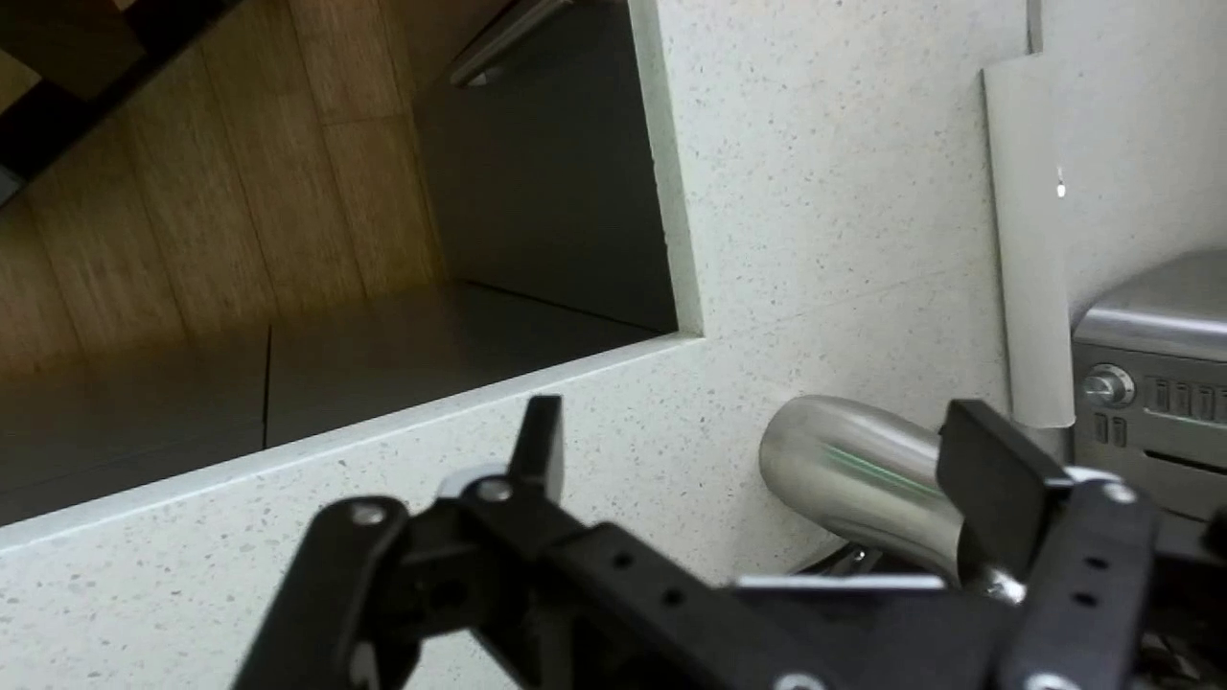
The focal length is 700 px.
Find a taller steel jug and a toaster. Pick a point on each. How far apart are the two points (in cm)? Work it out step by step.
Taller steel jug: at (852, 470), depth: about 42.5 cm
Toaster: at (1161, 382), depth: about 56.8 cm
Gap in the image plane: about 30.0 cm
Depth gap = 56.8 - 42.5 = 14.3 cm
Total distance = sqrt(gap in the image plane^2 + depth gap^2) = sqrt(30.0^2 + 14.3^2) = 33.2 cm
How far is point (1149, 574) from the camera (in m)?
0.090
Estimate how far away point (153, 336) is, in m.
1.113
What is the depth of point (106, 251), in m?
1.072
